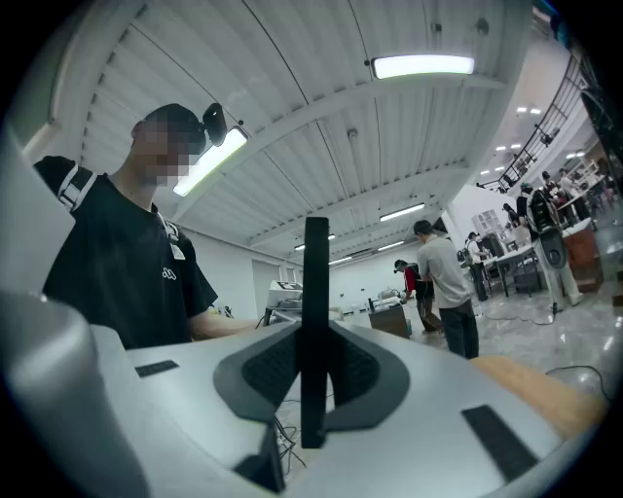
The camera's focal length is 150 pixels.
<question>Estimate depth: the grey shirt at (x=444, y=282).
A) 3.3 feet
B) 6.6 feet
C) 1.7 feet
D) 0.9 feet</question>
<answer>A)</answer>
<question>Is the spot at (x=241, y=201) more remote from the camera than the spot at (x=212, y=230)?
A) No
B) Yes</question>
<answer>A)</answer>
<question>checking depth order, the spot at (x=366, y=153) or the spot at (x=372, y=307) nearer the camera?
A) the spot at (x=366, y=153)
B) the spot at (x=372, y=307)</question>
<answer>A)</answer>
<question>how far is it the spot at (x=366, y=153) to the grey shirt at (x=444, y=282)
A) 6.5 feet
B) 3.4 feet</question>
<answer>A)</answer>
